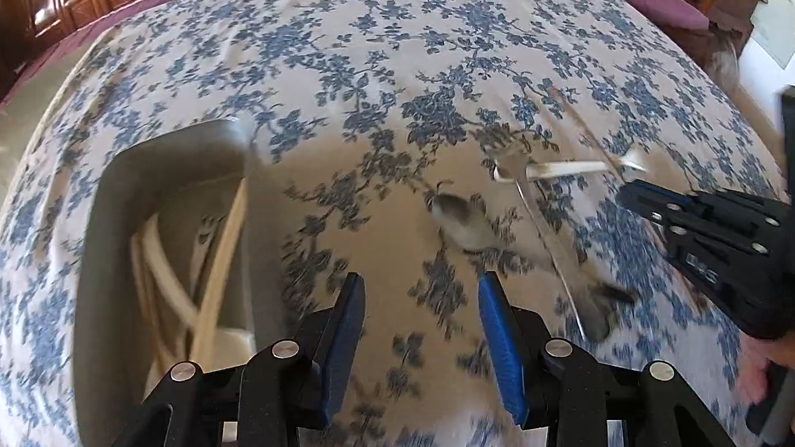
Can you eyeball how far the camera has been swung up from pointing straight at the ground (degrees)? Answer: 30
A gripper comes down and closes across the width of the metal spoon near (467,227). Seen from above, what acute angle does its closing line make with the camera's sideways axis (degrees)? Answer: 43
